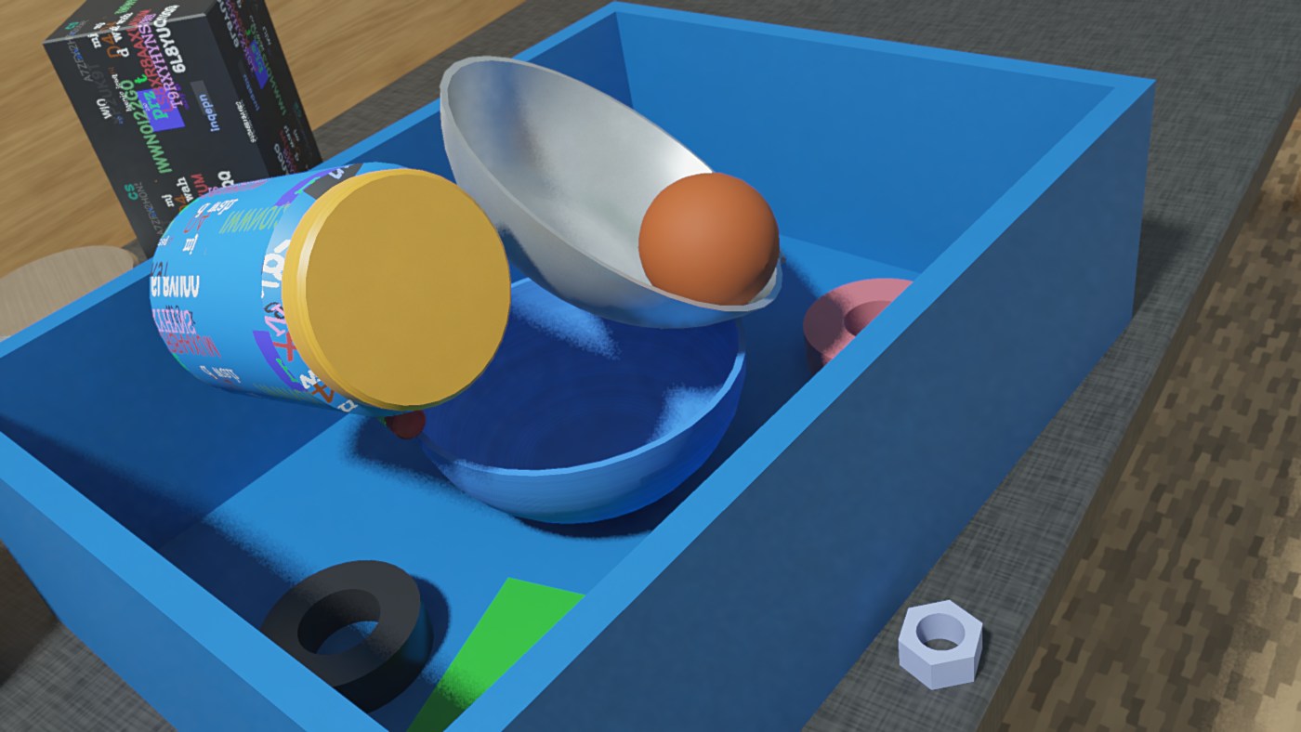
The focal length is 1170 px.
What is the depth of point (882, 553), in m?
0.41
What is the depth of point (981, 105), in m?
0.52
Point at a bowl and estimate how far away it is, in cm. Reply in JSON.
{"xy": [586, 411], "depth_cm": 54.3}
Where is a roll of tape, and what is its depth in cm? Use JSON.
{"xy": [348, 605], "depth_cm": 45.9}
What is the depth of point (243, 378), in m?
0.42
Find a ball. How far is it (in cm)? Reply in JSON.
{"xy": [709, 240], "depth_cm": 44.2}
